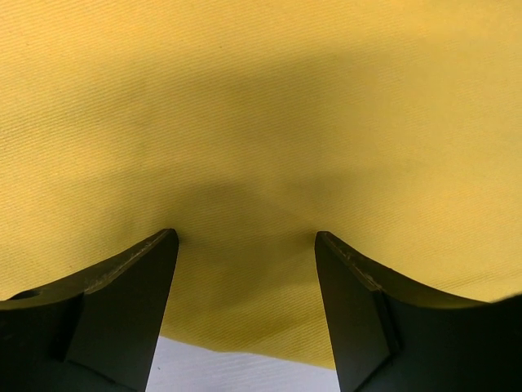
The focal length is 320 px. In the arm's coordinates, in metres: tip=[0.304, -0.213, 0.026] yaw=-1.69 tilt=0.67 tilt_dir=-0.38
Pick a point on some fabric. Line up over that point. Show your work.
Fabric: at (249, 126)
Where the gripper would land: (244, 235)
Error right in the picture ~ 0.002 m
Error up in the picture ~ 0.051 m
Picture right, in the arm's axes = (cos(yaw), sin(yaw)) = (cos(-1.69), sin(-1.69)) = (-0.119, -0.993)
Picture up, in the arm's axes = (-sin(yaw), cos(yaw)) = (0.993, -0.119)
Move = error right * picture right + error up * picture up = 0.002 * (-0.119, -0.993) + 0.051 * (0.993, -0.119) = (0.050, -0.008) m
New position = tip + move = (0.304, -0.213) + (0.050, -0.008) = (0.354, -0.221) m
Distance to move = sqrt(0.050**2 + (-0.008)**2) = 0.051 m
Lined up to begin with (within 0.02 m)? 0.051 >= 0.02, so no
